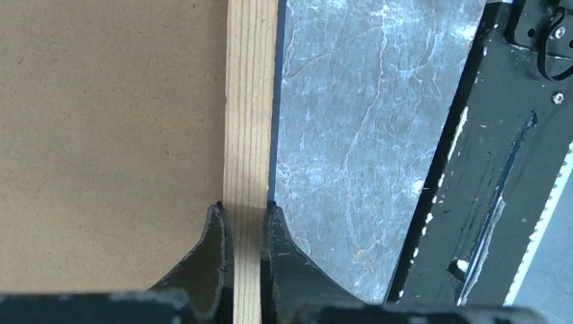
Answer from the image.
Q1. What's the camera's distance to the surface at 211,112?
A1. 151 millimeters

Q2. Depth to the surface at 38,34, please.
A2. 145 millimeters

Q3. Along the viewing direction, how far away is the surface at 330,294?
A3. 76 millimeters

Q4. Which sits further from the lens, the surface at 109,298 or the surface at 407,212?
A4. The surface at 407,212

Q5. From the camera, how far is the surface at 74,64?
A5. 147 millimeters

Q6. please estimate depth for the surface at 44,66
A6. 148 millimeters

